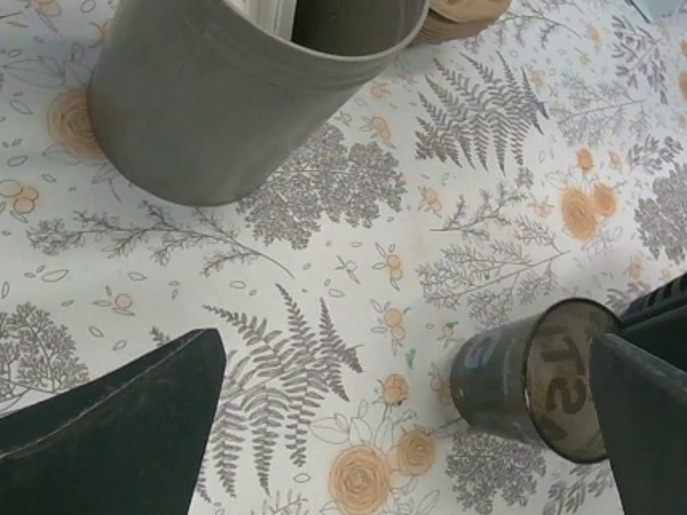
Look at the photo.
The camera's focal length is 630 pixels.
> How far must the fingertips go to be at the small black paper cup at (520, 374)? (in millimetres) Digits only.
183
